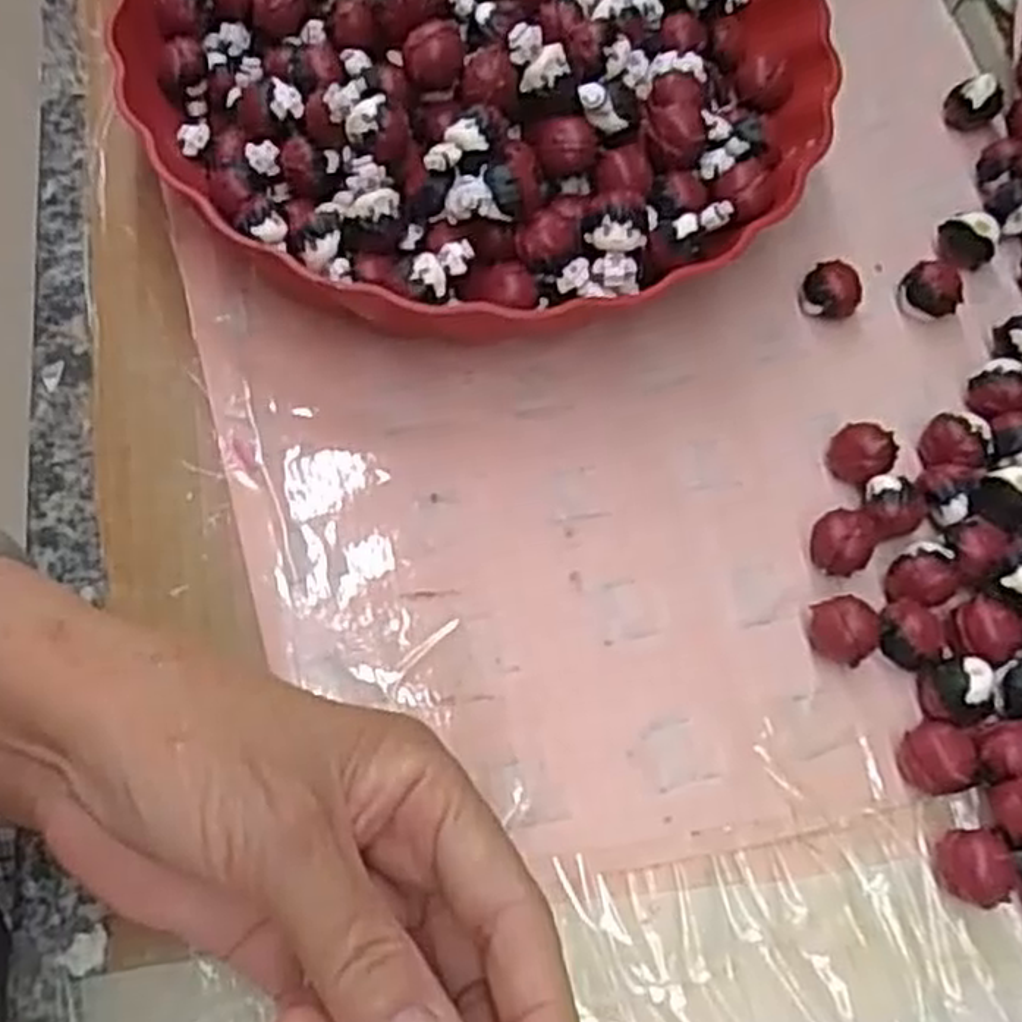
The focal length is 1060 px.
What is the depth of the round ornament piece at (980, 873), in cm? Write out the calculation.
Edges: (932, 868), (1017, 868)
Real span ≈ 2.3 cm
Span in pixels = 1017 - 932 = 85 px
Depth = focal length · real span / span in pixels = 1060 · 2.3 / 85 = 28.7 cm
